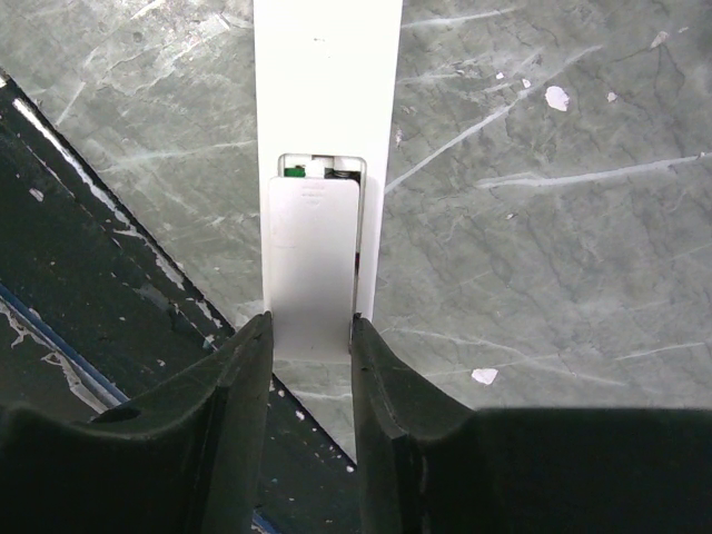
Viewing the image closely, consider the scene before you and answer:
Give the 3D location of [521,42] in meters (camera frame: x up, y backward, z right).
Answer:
(0.062, -0.135, 0.045)

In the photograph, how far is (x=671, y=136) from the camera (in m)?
0.148

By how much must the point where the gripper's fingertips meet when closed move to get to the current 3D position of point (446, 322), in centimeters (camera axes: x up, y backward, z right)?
(-0.3, -3.3, 4.8)

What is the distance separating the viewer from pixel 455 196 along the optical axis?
157mm

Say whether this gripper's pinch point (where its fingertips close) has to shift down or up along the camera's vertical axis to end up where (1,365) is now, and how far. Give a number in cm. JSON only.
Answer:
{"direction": "down", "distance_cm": 2.2}

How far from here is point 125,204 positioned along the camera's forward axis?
0.158 m

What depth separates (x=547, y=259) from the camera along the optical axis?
16.9 centimetres

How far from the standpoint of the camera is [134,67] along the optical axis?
13.6 cm

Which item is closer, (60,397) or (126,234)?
(126,234)

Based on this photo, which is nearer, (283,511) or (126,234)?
(126,234)

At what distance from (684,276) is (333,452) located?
155 millimetres

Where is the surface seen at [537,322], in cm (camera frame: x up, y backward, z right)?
(-2.0, -18.2, 6.7)

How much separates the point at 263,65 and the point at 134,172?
0.209 ft

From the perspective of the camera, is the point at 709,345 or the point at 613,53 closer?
the point at 613,53

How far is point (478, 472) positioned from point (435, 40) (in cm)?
12.7

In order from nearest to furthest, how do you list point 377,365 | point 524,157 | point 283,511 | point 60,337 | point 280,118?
1. point 377,365
2. point 280,118
3. point 524,157
4. point 60,337
5. point 283,511

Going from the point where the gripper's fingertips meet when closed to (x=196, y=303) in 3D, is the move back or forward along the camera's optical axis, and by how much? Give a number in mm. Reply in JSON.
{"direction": "forward", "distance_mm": 29}

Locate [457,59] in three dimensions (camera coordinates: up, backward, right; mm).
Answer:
(58, -137, 28)

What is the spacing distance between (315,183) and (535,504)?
10.6 cm

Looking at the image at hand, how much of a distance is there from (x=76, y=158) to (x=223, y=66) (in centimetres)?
5.8

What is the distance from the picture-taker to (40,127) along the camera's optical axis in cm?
14.5

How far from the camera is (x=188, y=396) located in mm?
82

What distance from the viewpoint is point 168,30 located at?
13.2 cm

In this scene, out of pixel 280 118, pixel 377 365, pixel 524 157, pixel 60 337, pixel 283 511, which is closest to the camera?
pixel 377 365

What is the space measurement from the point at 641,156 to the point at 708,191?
2.7 centimetres

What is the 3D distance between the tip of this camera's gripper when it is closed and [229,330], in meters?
0.050

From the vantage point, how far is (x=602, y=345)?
7.38 inches
